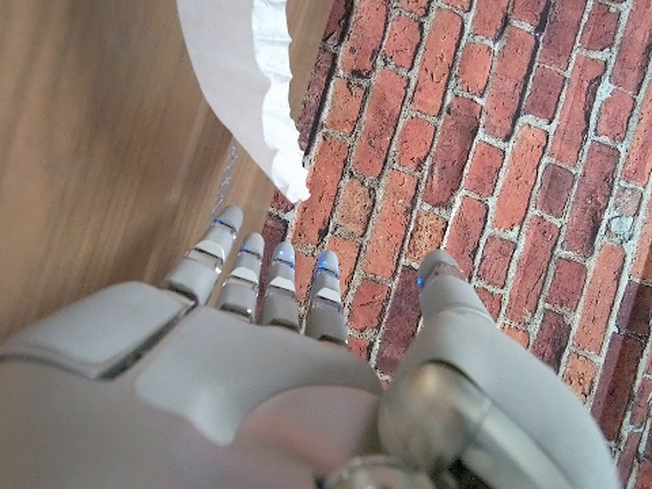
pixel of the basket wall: Not in frame.
the brick wall near x=534, y=162 z-depth: 0.556 m.
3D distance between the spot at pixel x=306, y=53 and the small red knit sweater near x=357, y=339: Not in the image.
